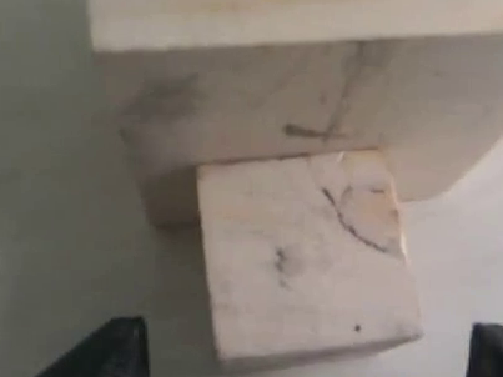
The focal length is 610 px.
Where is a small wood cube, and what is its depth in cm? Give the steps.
Location: (312, 282)
Opposite edges: (207, 269), (403, 244)
Apparent size = sqrt((403 - 207)^2 + (269 - 244)^2) = 198 px
Real size: about 3.8 cm
Depth = focal length * real size / apparent size = 610 * 3.8 / 198 = 11.7 cm
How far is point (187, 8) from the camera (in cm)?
8.7
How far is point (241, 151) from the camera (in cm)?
11.9
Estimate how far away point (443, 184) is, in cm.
15.9
